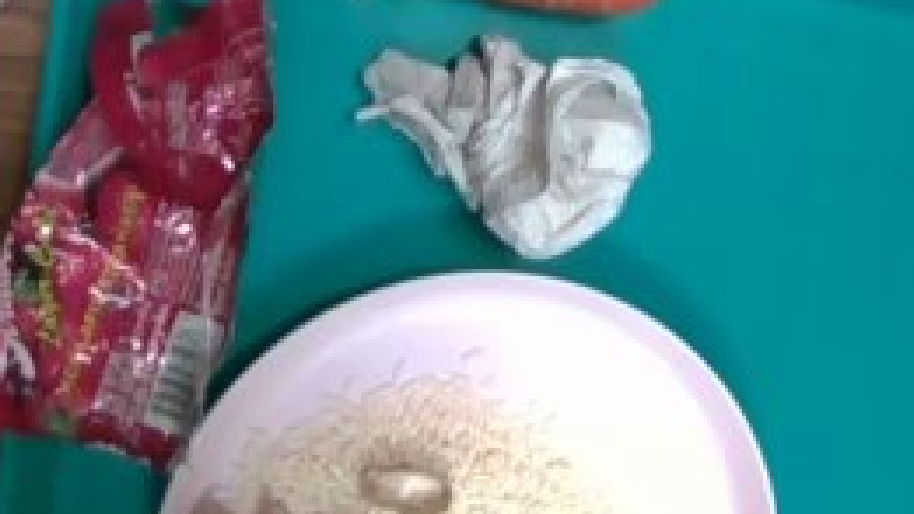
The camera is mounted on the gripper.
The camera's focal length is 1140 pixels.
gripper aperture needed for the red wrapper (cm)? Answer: 5.5 centimeters
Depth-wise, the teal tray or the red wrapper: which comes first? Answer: the red wrapper
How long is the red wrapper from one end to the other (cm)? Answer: 11.5 centimeters
